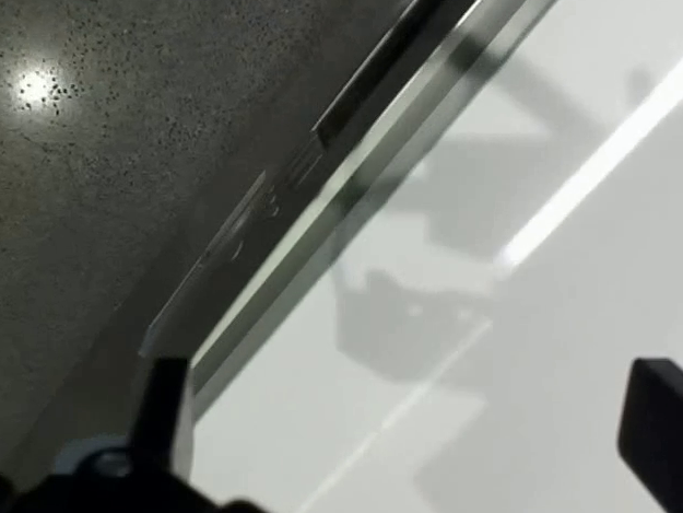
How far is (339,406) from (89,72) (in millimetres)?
913

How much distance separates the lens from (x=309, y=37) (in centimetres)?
118.5

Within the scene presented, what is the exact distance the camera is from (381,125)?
0.44 meters

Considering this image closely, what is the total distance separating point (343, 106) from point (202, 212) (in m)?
0.81

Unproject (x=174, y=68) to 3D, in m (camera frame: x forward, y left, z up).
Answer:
(1.192, 0.250, 0.279)

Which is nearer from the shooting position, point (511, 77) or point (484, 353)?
point (511, 77)

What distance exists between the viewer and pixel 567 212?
407 mm

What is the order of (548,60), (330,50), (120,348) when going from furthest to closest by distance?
(120,348)
(330,50)
(548,60)

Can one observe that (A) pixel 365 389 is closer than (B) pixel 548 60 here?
No

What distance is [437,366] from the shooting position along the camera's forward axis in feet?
1.42

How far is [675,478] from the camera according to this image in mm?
147

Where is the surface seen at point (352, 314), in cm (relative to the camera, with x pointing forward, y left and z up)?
(42.2, -0.5, -3.1)

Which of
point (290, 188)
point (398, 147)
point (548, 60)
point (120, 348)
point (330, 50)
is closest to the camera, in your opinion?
point (548, 60)

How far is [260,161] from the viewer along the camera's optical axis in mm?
1242

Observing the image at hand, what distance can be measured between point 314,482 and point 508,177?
0.20 meters

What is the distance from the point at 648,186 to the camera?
15.91 inches

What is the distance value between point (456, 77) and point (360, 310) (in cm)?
12.5

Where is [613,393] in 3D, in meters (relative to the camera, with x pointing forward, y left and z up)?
(0.443, -0.144, -0.074)

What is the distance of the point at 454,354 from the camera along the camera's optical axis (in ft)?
1.42

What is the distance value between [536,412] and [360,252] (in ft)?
0.44

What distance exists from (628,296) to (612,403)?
0.06 m

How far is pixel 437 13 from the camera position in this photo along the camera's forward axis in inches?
17.54
